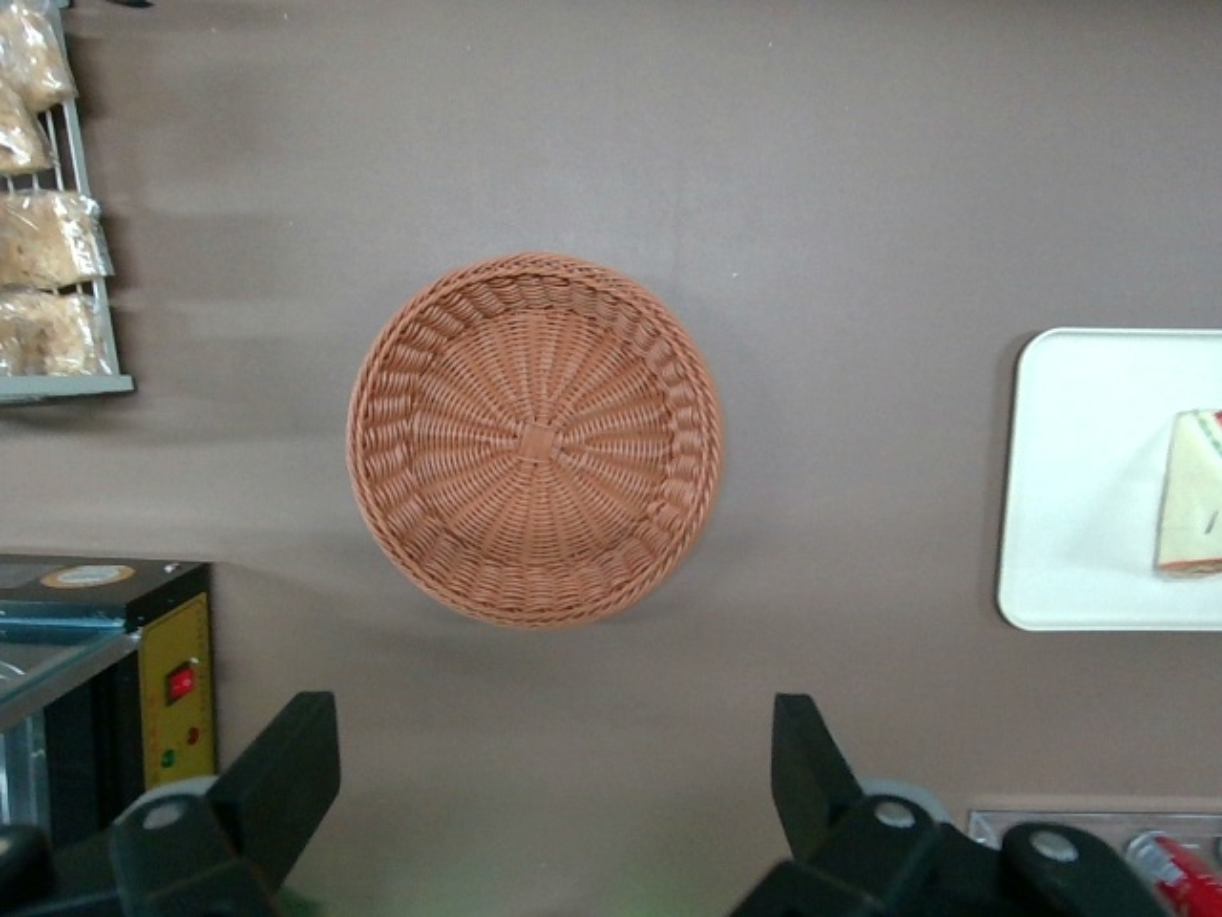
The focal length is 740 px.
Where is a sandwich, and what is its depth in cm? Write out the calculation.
Location: (1188, 497)
Opposite edges: (1187, 411), (1187, 577)
Size in the image = 577 - 411 = 166 px
Physical size ≈ 14.9 cm
Depth = focal length × physical size / size in the image = 740 × 14.9 / 166 = 66.4 cm
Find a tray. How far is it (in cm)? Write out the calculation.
Location: (1089, 480)
Opposite edges: (1110, 329), (1110, 629)
Size in the image = 629 - 329 = 300 px
Physical size ≈ 26.5 cm
Depth = focal length × physical size / size in the image = 740 × 26.5 / 300 = 65.4 cm
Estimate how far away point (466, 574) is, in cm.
61.5
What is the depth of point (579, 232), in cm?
60.6
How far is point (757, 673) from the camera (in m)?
0.663
